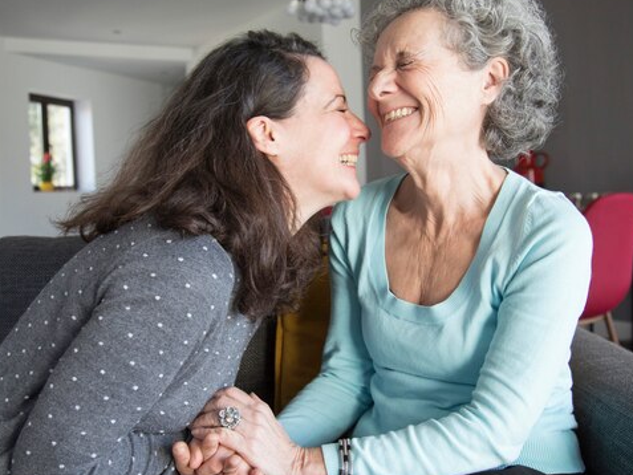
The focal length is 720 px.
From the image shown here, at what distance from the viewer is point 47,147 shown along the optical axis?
1044 centimetres

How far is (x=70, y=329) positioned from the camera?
106 centimetres

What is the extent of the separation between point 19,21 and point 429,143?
8.52m

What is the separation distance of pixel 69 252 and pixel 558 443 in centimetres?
108

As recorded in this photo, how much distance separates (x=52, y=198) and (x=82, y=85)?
1.76 metres

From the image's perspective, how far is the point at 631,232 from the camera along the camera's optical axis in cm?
355

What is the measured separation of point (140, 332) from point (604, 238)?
2964 mm

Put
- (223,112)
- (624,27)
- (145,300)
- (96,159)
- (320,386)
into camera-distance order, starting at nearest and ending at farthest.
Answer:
(145,300) < (223,112) < (320,386) < (624,27) < (96,159)

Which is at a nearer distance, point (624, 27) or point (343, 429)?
point (343, 429)

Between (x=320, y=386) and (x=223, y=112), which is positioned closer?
(x=223, y=112)

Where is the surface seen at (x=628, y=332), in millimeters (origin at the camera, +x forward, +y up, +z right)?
(4926, -651, 2139)

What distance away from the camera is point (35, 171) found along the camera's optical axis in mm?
10242

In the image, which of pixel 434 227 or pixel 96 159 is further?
pixel 96 159

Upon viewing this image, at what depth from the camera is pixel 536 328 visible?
1102 mm

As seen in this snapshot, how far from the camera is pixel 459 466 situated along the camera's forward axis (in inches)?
43.4

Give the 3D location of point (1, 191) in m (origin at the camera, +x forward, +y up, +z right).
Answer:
(9.32, 0.59, -4.05)

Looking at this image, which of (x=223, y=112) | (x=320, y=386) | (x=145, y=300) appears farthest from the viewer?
(x=320, y=386)

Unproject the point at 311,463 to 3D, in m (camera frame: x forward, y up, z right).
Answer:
(1.14, -0.36, -0.01)

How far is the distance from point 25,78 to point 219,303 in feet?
31.7

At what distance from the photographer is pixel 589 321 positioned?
3.64m

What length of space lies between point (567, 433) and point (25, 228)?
953 cm

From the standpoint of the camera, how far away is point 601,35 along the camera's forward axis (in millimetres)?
4875

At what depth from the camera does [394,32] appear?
1360mm
